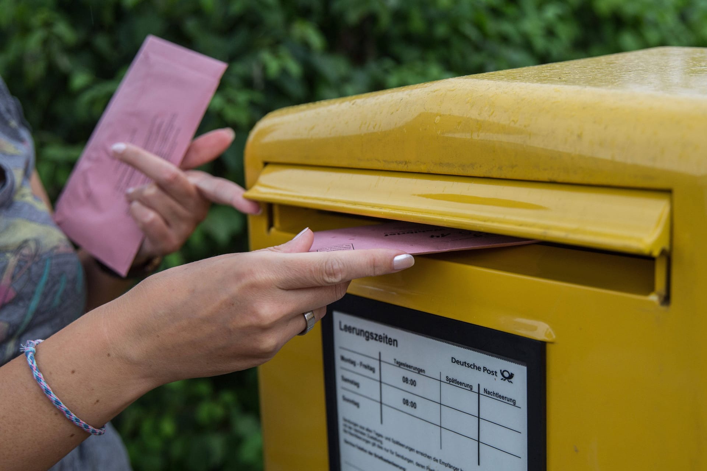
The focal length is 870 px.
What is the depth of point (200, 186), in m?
0.786
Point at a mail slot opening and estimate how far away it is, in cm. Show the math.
Position in the image: (515, 258)
Edges: (272, 215), (665, 280)
Size in the image = sqrt((665 - 272)^2 + (280 - 215)^2) = 398 px
Physical size: about 22.9 cm
Distance from the camera = focal length * physical size / size in the image = 870 * 22.9 / 398 = 50.1 cm
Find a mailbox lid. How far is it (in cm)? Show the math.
Position in the image: (482, 206)
Edges: (259, 181), (669, 227)
Size in the image = sqrt((669 - 259)^2 + (227 - 181)^2) = 413 px
Physical size: about 23.2 cm
Distance from the camera = focal length * physical size / size in the image = 870 * 23.2 / 413 = 48.9 cm
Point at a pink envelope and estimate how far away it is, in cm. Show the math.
Position in the image: (146, 125)
Edges: (82, 245), (186, 49)
Size in the image = sqrt((186 - 82)^2 + (245 - 49)^2) = 222 px
Physical size: about 20.3 cm
Distance from the camera = focal length * physical size / size in the image = 870 * 20.3 / 222 = 79.6 cm
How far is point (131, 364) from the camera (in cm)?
54.8
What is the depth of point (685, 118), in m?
0.439
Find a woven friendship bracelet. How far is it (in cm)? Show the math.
Position in the image: (49, 391)
Edges: (20, 346), (92, 434)
Size in the image = sqrt((92 - 20)^2 + (434 - 346)^2) = 114 px
Physical size: about 7.2 cm
Distance from the camera = focal length * physical size / size in the image = 870 * 7.2 / 114 = 54.9 cm
